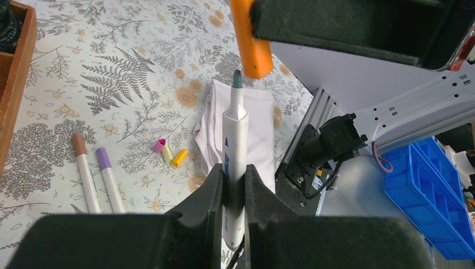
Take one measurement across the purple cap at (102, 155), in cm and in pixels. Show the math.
Actual size: about 2.9 cm
Endpoints: (100, 148), (106, 168)
Size in pixels = sqrt((106 - 100)^2 + (168 - 148)^2) = 21 px
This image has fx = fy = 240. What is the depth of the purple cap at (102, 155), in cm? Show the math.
Distance = focal length * actual size / size in pixels = 240 * 2.9 / 21 = 33.1 cm
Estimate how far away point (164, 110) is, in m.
0.420
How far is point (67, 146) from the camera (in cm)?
31.2
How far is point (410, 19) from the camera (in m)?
0.102
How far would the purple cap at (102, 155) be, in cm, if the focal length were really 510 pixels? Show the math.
Distance = focal length * actual size / size in pixels = 510 * 2.9 / 21 = 70.4 cm
